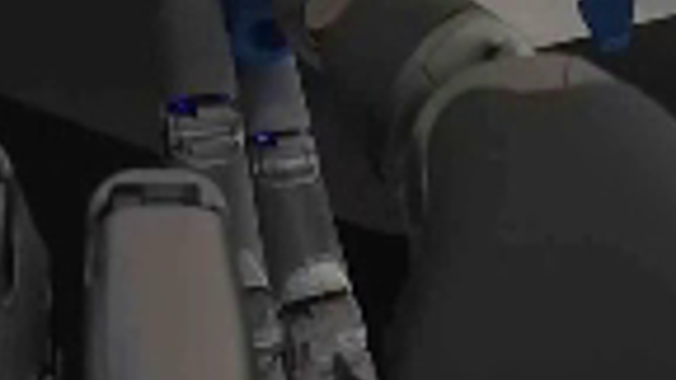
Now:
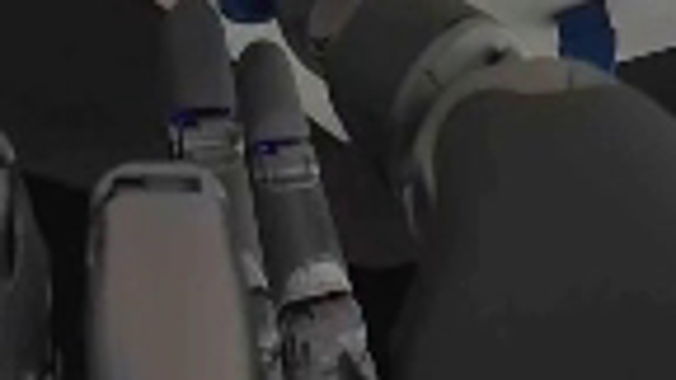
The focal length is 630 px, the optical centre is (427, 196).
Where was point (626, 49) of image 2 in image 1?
[643, 9]
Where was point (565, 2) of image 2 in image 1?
out of view
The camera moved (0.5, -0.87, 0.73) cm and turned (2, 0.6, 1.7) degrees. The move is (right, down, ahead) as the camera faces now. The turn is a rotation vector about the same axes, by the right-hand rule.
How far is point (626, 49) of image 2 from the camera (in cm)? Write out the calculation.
In image 1: (643, 9)
Lens distortion: too large to triangulate
Depth by eye ≈ 25.1 cm
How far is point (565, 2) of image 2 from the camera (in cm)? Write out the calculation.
In image 1: out of view, so can't triangulate
Depth by eye ≈ 20.4 cm
